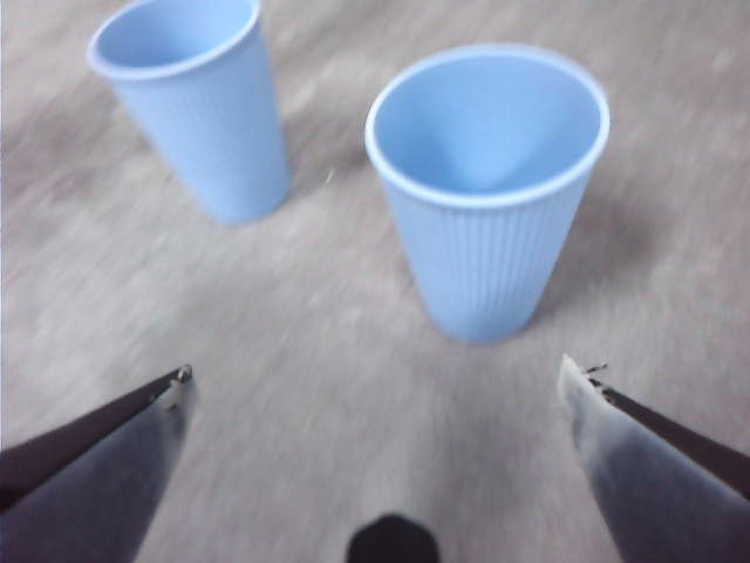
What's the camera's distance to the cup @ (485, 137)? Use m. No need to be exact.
Around 0.23 m
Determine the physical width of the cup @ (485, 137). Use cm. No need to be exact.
Around 8 cm
